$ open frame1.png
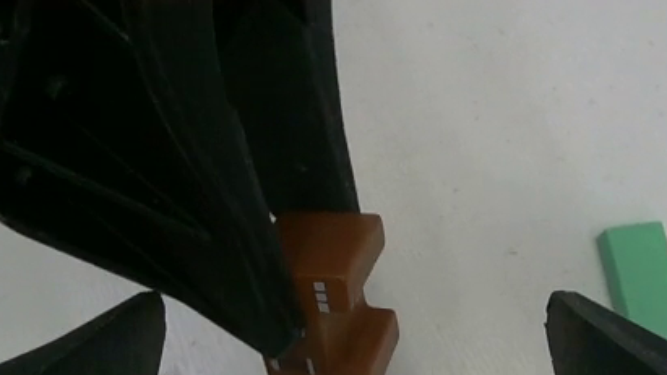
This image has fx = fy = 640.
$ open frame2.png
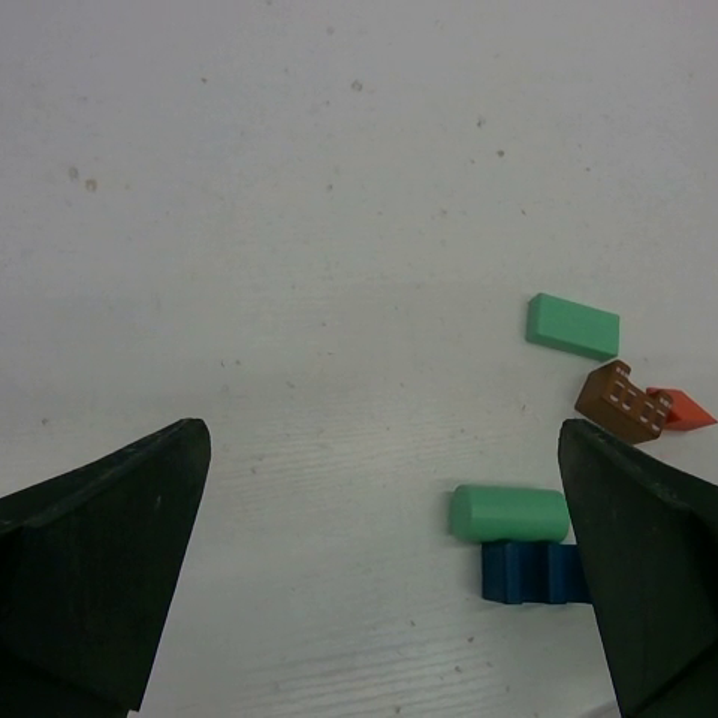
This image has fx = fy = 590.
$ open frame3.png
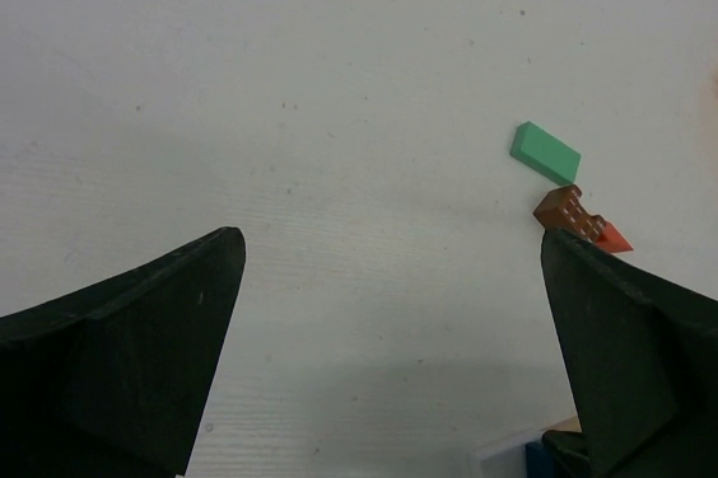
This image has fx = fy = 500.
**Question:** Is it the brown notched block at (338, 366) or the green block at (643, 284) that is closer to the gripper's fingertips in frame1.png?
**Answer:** The brown notched block

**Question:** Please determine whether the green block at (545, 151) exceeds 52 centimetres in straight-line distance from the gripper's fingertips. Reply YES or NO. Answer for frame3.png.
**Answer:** NO

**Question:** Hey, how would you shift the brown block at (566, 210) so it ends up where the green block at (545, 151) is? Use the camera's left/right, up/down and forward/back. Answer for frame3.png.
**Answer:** 1.1 centimetres to the left, 4.7 centimetres up and 2.3 centimetres forward

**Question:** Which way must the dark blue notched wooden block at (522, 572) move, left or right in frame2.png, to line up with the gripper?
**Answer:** Left

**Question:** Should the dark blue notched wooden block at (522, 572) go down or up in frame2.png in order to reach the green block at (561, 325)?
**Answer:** Up

